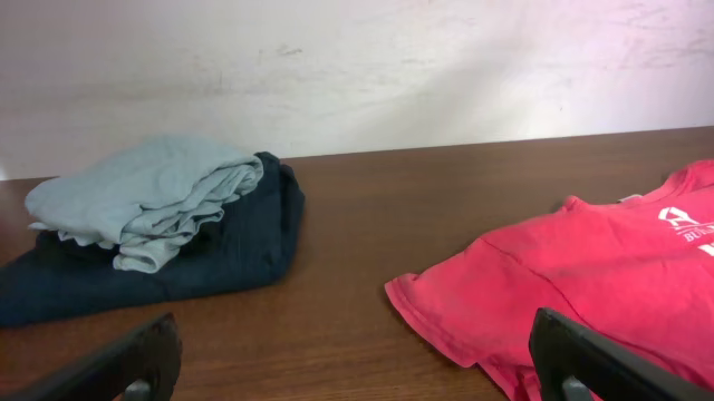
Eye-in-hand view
How far past the fingertips, in the pointing direction, is the grey garment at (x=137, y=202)?
(A) 21.9 centimeters
(B) 79.7 centimeters
(C) 41.7 centimeters
(D) 152.1 centimeters
(A)
how much further does the gripper need to advance to be level with the dark cloth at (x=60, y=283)
(A) 8.2 centimeters
(B) 17.7 centimeters
(C) 3.8 centimeters
(B)
Tell me how much farther the gripper must advance to line up with the T-shirt at (x=606, y=262).
(A) 9.3 centimeters
(B) 20.1 centimeters
(C) 4.3 centimeters
(D) 2.0 centimeters
(B)
To grab the grey garment, do I steer left or right?
(A) left
(B) right
(A)
From the jaws, how far left or right is the T-shirt at (x=606, y=262)?
(A) left 22.8 centimeters
(B) right 22.8 centimeters
(B)
Q: lateral offset of the dark cloth from the end effector's fingertips.
(A) left 25.8 centimeters
(B) right 25.8 centimeters
(A)
